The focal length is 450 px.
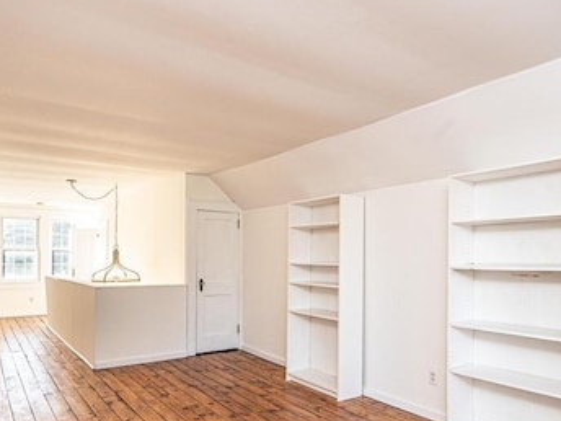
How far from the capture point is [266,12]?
207 centimetres

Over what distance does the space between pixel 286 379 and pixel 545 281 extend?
8.86 ft

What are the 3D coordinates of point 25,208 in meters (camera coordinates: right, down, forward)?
(-5.36, -0.02, 9.44)

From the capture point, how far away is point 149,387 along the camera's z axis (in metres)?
4.38

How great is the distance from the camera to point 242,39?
233 cm

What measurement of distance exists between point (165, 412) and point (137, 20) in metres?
3.02

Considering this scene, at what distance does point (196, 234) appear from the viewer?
5893mm

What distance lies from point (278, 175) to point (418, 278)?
195 centimetres

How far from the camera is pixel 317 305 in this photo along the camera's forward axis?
194 inches

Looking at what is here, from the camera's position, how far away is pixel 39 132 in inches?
158

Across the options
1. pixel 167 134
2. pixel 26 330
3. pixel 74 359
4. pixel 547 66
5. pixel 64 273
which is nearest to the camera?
pixel 547 66

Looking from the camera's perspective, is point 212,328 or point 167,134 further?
point 212,328

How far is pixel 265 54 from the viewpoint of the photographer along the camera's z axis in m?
2.48

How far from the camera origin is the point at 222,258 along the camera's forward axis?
238 inches

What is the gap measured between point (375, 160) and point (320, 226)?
94cm

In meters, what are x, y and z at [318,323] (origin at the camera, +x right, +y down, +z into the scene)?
(0.42, 1.26, 4.88)

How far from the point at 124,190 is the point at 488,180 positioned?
239 inches

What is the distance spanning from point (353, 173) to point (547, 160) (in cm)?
176

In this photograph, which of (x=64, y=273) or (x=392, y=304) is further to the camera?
(x=64, y=273)

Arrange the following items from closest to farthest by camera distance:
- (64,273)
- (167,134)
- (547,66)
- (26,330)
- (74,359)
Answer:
1. (547,66)
2. (167,134)
3. (74,359)
4. (26,330)
5. (64,273)

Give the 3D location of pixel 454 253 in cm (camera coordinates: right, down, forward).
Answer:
(128, 33, 334)

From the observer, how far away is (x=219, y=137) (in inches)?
163

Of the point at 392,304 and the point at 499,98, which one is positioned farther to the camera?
the point at 392,304
